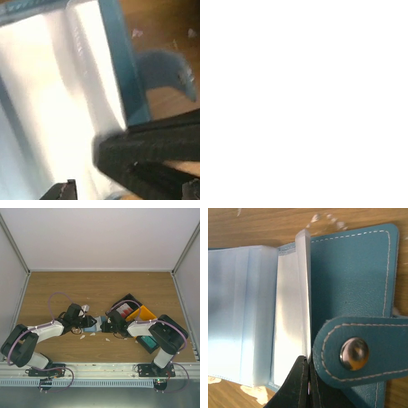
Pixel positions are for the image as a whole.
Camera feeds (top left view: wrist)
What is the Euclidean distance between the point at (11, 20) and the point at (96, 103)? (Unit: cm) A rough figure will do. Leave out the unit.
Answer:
5
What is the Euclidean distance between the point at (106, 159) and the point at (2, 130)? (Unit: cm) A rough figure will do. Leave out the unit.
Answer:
5
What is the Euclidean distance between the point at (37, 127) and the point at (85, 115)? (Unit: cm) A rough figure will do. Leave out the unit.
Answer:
2
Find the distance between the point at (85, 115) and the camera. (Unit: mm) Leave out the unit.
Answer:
154
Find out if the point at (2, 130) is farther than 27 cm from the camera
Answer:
no
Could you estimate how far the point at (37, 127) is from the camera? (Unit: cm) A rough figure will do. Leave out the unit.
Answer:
14
